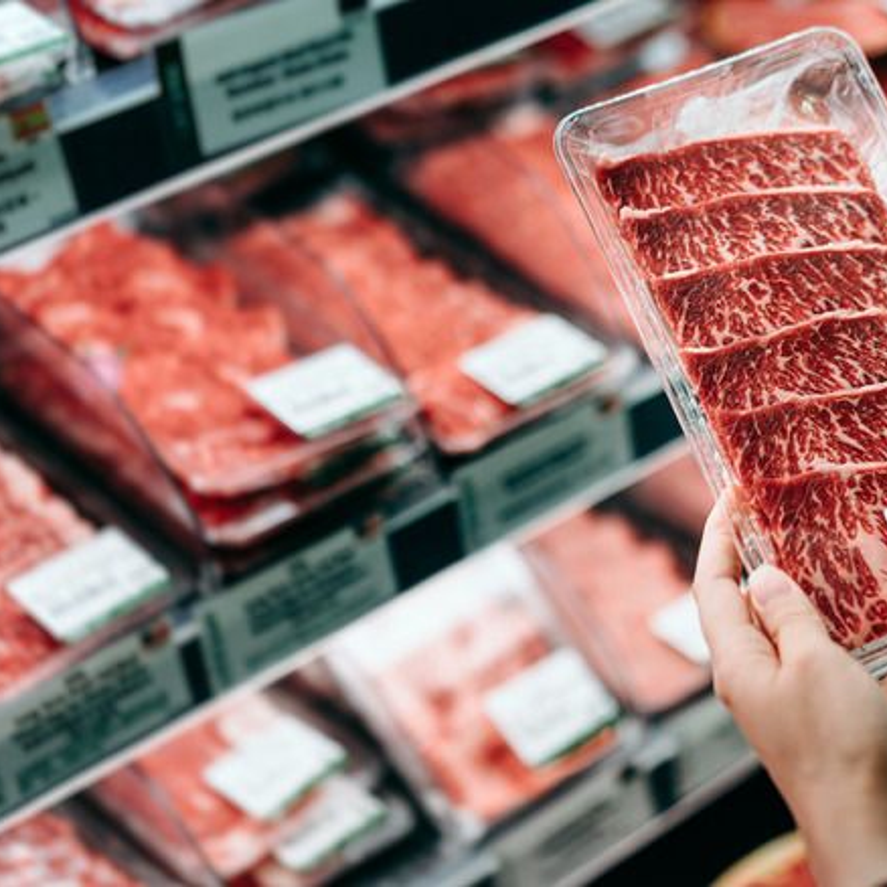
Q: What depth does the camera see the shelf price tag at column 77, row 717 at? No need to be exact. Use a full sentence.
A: The camera depth at the shelf price tag at column 77, row 717 is 959 millimetres.
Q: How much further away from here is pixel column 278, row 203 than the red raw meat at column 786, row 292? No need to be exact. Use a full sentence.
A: The distance from the camera to pixel column 278, row 203 minus the distance to the red raw meat at column 786, row 292 comes out to 364 millimetres.
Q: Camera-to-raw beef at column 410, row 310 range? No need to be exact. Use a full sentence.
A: The camera sees the raw beef at column 410, row 310 at a depth of 1183 millimetres.
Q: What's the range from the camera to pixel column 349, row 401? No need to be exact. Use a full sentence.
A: Pixel column 349, row 401 lies at roughly 1056 millimetres from the camera.
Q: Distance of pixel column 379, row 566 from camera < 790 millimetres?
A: nope
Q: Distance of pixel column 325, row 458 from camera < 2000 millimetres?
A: yep
